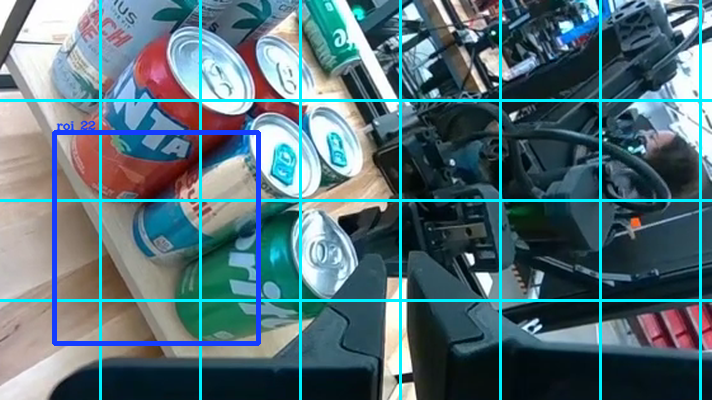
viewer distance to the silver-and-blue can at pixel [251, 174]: 22 cm
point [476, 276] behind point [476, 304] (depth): 74 cm
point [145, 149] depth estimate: 22 cm
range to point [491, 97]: 62 cm
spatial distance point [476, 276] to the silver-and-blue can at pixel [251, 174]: 68 cm
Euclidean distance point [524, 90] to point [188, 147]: 50 cm
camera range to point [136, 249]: 28 cm
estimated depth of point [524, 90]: 59 cm
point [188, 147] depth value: 23 cm
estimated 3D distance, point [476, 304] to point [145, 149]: 21 cm
